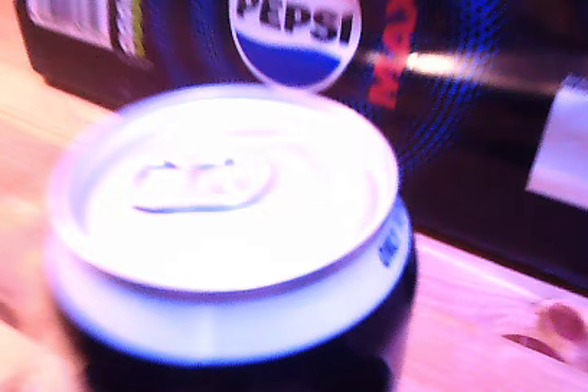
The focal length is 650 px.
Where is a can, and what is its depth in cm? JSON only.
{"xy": [231, 260], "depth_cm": 8.8}
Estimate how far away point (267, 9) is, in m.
0.25
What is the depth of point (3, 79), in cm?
38.3
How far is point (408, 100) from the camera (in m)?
0.23
